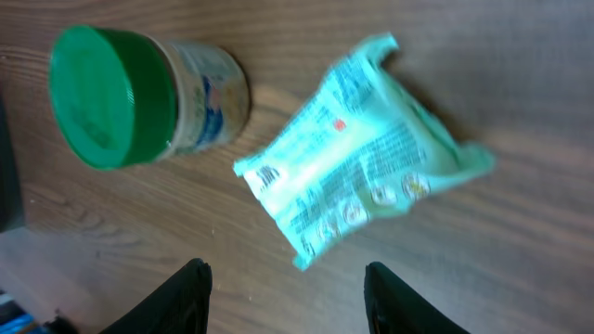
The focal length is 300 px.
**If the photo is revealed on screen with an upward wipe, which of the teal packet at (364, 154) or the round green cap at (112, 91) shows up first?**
The teal packet

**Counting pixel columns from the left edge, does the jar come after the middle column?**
No

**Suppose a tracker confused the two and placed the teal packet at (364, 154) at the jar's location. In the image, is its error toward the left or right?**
Left

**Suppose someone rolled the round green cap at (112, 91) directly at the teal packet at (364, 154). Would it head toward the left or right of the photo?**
Right

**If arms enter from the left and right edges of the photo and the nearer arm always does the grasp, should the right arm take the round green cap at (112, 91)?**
No

